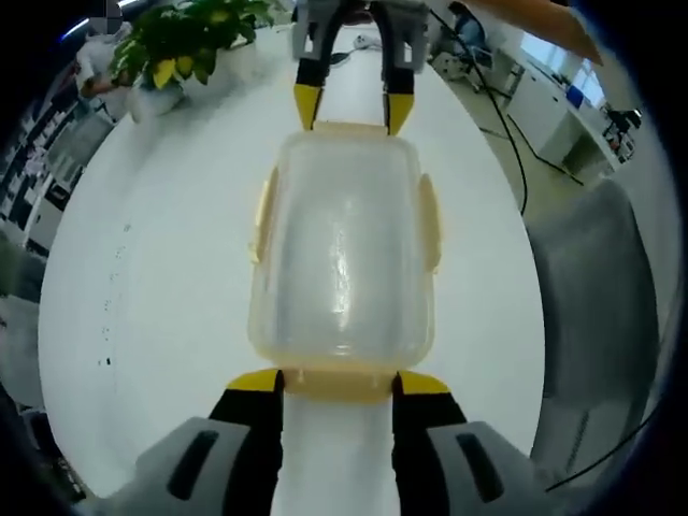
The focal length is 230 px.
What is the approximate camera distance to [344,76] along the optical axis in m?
0.365

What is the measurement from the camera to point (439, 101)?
1.104ft

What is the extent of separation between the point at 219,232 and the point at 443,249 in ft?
0.812

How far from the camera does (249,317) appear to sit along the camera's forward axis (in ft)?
0.653

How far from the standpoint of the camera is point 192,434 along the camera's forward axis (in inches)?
1.74

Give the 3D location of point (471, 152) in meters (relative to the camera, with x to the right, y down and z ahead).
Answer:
(0.207, -0.181, 0.281)

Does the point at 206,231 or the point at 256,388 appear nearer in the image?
the point at 256,388

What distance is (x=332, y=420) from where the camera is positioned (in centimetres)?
16.8

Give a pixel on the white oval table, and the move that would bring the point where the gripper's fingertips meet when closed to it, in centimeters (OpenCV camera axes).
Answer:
(161,313), offset (-20.4, 0.4, 7.4)

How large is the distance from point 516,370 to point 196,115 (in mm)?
695

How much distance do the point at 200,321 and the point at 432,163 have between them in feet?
1.114

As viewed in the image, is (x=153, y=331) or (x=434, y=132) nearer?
(x=153, y=331)

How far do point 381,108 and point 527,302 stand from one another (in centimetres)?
36.7

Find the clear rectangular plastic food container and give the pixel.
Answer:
(344,258)

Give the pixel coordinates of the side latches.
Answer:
[428,219]

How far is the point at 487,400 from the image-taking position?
0.167 m

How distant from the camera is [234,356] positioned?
187mm

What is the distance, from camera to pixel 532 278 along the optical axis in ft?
0.689

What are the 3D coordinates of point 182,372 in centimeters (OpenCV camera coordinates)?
(-16.7, 11.2, 17.8)

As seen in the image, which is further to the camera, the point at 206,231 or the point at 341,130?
the point at 206,231

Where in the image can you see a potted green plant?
[177,47]
